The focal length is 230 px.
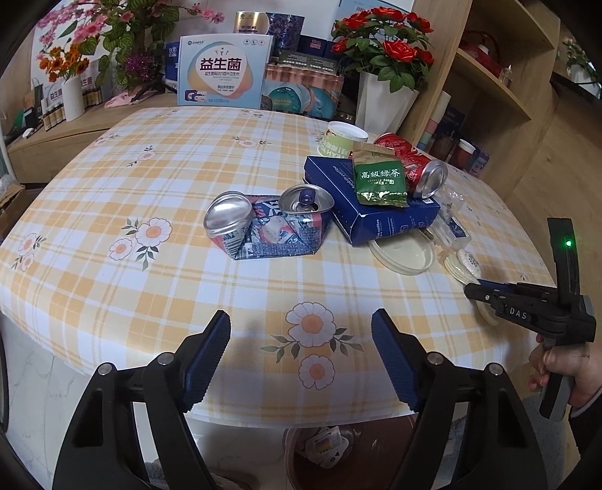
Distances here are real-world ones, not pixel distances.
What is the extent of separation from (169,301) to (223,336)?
0.288 ft

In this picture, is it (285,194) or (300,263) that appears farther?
(285,194)

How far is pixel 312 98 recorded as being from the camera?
49.6 cm

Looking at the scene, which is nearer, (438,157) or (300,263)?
(300,263)

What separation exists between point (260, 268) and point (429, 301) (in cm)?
17.7

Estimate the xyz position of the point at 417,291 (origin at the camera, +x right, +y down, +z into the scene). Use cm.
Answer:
(12.4, 4.3, 21.9)

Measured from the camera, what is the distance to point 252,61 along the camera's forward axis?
1.531 feet

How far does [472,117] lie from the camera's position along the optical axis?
27.18 inches

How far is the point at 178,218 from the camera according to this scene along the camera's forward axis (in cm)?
21.5

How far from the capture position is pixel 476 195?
19.18 inches

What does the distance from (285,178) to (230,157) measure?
93 millimetres

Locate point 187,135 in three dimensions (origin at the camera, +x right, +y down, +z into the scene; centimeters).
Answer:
(-20.2, -20.8, 34.5)

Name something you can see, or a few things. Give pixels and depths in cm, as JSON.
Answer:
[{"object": "blue box", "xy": [371, 210], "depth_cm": 21.3}, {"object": "green tea packet", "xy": [380, 182], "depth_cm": 22.2}, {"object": "light-blue box", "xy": [224, 71], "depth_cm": 48.3}]

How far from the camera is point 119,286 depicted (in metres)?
0.153

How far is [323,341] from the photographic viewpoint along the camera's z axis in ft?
0.549

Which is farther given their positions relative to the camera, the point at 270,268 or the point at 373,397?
the point at 270,268

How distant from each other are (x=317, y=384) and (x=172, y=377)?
114 millimetres

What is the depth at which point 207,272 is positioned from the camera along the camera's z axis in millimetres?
185
